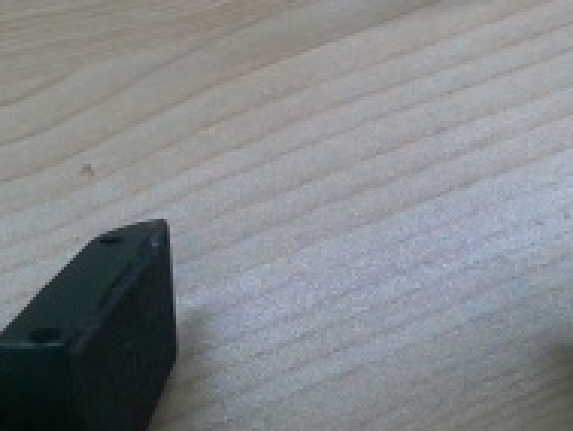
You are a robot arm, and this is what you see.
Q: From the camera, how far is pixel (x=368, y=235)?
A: ~0.116 m
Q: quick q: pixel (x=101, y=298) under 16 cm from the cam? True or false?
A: true
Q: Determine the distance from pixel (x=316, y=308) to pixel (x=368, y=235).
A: ~0.017 m
